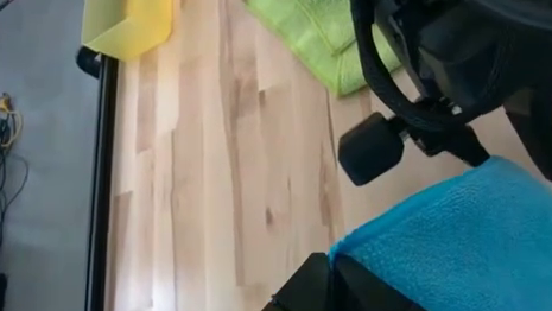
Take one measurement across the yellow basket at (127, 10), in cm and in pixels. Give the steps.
True size ≈ 13.4 cm
Opposite edges: (83, 23), (171, 23)
Size in pixels = 171 - 83 = 88 px
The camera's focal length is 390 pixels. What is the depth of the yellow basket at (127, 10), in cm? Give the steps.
Distance = focal length · true size / size in pixels = 390 · 13.4 / 88 = 59.4 cm
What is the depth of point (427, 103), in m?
0.23
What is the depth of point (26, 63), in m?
2.78
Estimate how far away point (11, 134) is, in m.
2.71
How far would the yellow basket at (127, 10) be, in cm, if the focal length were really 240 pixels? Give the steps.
Distance = focal length · true size / size in pixels = 240 · 13.4 / 88 = 36.5 cm
